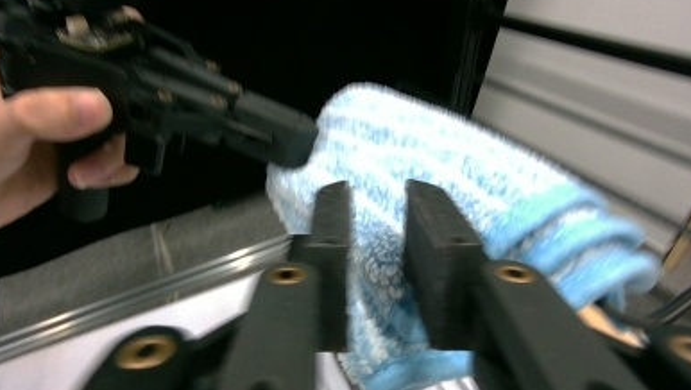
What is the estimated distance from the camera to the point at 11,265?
126.1 cm

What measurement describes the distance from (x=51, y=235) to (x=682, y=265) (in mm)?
2070

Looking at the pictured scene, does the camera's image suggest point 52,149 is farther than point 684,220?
No

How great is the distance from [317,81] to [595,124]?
3.084 ft

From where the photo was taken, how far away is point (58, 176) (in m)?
0.22

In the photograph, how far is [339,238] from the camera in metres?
0.08

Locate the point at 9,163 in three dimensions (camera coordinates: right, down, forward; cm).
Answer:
(-15.6, -1.5, 17.8)

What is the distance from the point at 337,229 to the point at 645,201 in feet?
4.85

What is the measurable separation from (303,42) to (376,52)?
287mm

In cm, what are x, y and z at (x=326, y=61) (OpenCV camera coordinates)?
(-6.4, -45.4, 131.1)

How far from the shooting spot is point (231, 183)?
1.48m

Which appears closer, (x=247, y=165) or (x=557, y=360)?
(x=557, y=360)

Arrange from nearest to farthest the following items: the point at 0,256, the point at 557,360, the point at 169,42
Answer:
the point at 557,360 → the point at 169,42 → the point at 0,256

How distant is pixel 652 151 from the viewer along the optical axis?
1.16m

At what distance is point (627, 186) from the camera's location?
1.26 metres

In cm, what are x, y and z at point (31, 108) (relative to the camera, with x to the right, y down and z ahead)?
(-12.7, -3.5, 15.4)

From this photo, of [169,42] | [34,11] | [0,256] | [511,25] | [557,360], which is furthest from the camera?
[0,256]

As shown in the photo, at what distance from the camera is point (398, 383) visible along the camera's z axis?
0.10 m

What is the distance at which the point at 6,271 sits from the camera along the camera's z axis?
1.26 m

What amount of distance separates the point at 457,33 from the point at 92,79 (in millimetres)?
1296

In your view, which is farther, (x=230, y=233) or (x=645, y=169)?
(x=230, y=233)

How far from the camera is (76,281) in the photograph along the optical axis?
1276 millimetres

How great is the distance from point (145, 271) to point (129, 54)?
1316 mm
